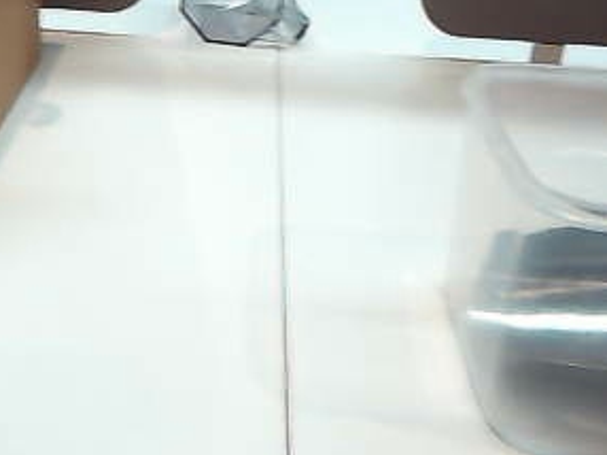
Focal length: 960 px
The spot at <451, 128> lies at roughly 621 millimeters from the camera.
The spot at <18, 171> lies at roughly 505 millimeters from the camera.
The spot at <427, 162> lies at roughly 575 millimeters from the camera.
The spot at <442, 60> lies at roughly 736 millimeters from the camera.
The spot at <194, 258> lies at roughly 451 millimeters from the camera.
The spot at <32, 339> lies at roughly 382 millimeters from the camera.
